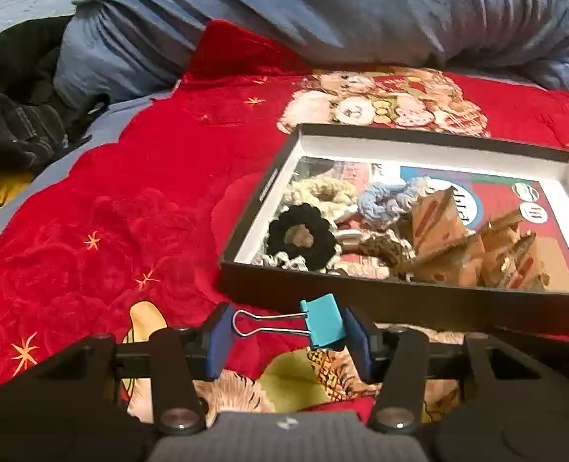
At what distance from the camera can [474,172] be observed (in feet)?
1.126

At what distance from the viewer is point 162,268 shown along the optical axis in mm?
274

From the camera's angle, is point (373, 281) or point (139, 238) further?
point (139, 238)

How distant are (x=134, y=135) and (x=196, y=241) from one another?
0.867ft

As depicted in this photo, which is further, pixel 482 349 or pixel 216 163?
pixel 216 163

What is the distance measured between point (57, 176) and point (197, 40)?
1.075ft

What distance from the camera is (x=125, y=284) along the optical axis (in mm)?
268

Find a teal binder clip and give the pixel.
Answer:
(323, 321)

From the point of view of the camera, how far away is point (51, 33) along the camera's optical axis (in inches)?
21.39

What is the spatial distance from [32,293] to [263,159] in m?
0.270

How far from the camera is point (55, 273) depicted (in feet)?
0.870

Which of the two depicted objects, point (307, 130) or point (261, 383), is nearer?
point (261, 383)

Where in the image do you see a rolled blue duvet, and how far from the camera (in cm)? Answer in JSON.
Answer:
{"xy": [367, 3], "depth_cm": 51.8}

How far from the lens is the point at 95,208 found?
334 mm

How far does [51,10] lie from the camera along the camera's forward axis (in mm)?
677

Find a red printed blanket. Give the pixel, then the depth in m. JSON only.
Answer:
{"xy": [95, 245], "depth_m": 0.306}

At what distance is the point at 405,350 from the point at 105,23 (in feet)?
2.269

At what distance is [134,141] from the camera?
1.500ft

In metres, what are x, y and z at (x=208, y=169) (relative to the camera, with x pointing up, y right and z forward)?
(0.066, -0.081, 0.385)

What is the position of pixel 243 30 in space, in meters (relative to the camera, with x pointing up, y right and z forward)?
(0.330, -0.068, 0.541)

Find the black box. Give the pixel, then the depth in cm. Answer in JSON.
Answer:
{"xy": [437, 299], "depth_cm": 20.3}
